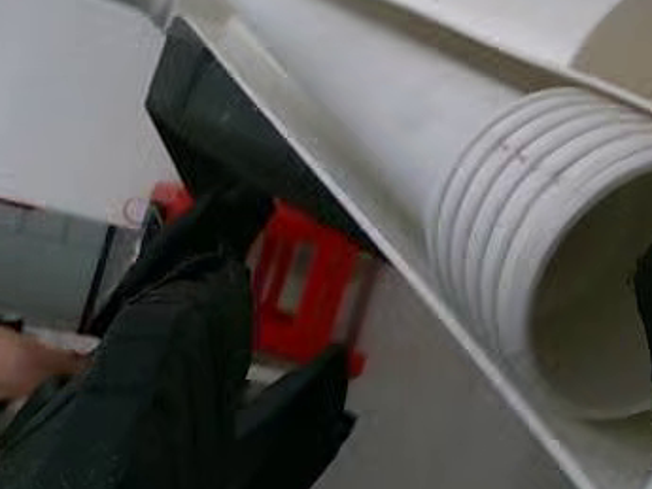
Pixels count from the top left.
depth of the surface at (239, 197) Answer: Estimated at 22.7 cm.
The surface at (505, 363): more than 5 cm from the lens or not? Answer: yes
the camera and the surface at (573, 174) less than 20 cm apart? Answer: yes
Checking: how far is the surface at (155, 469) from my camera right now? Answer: It's 7.2 cm away.
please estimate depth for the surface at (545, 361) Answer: Looks like 10.5 cm.
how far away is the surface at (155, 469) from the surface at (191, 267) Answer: It comes to 3.2 cm.
